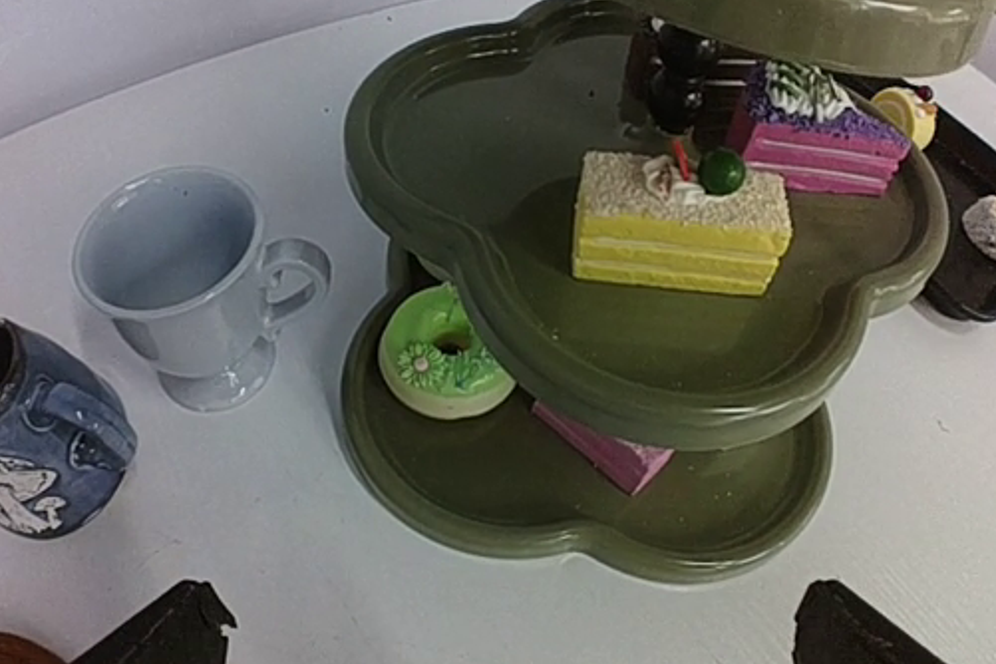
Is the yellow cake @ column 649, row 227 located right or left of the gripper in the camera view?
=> right
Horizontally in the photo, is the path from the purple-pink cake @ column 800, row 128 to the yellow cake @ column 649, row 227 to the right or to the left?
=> left
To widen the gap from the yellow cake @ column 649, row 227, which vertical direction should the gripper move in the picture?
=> down
